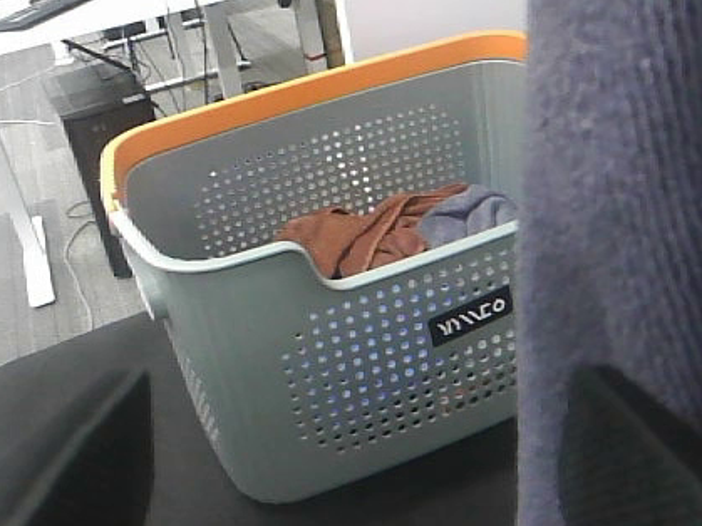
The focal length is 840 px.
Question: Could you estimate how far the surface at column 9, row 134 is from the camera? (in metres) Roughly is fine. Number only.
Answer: 3.45

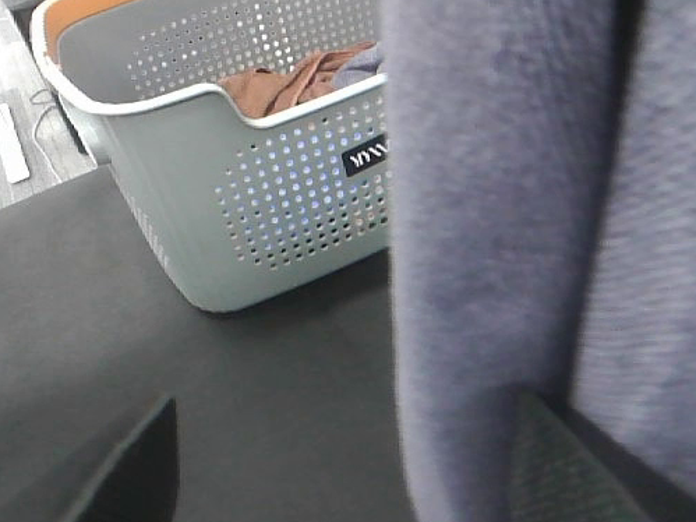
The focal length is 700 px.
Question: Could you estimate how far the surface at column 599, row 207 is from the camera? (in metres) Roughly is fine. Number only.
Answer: 0.10

